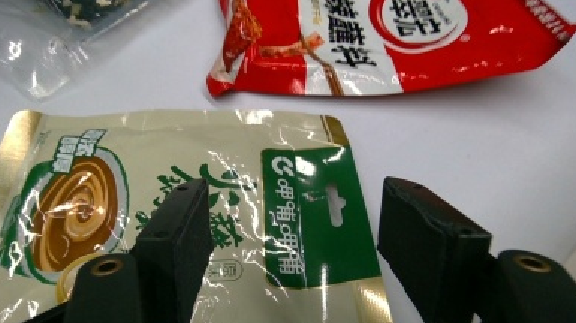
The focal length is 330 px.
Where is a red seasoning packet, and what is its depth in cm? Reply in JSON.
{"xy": [310, 47], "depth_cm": 21.3}
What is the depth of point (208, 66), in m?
0.212
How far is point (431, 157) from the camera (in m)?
0.182
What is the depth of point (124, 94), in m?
0.198
